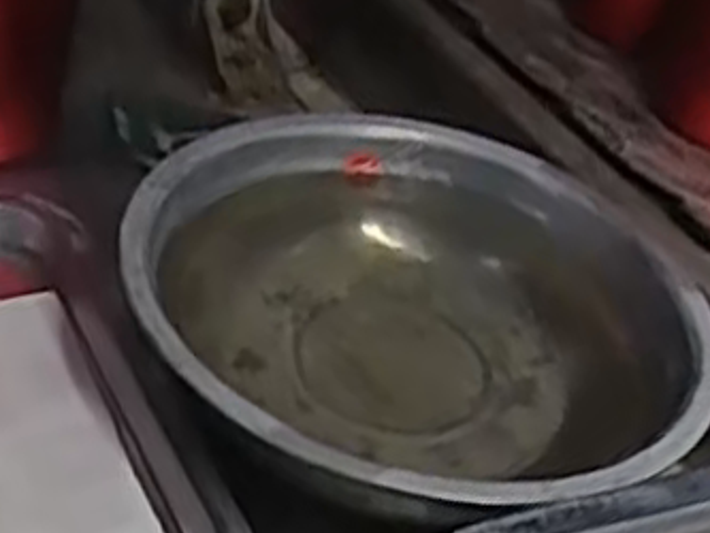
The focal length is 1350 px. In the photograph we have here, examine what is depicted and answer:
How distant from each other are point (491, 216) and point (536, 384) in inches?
2.73

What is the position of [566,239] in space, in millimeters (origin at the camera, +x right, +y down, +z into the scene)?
(79, -10, 517)

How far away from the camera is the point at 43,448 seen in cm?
42.8

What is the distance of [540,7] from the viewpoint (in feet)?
2.459

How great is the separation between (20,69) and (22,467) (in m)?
0.253

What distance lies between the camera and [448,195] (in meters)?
0.548

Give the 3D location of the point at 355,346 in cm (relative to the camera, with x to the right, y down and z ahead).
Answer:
(0.0, 2.9, 49.4)

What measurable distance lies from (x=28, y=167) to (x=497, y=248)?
19.5cm

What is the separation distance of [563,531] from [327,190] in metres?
0.202

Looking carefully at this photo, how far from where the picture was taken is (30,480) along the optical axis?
419mm

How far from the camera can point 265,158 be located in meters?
0.528

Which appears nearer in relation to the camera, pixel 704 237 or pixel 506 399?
pixel 506 399

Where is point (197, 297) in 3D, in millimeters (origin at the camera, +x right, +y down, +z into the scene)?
(-56, 11, 479)

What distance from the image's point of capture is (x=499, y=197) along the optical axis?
52.9 cm

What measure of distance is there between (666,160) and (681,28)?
6.4 cm

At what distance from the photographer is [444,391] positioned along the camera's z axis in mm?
486

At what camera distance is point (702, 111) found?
63.7 centimetres

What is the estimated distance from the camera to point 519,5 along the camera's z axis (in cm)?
74.7

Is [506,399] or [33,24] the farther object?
[33,24]

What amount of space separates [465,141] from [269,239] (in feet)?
0.309
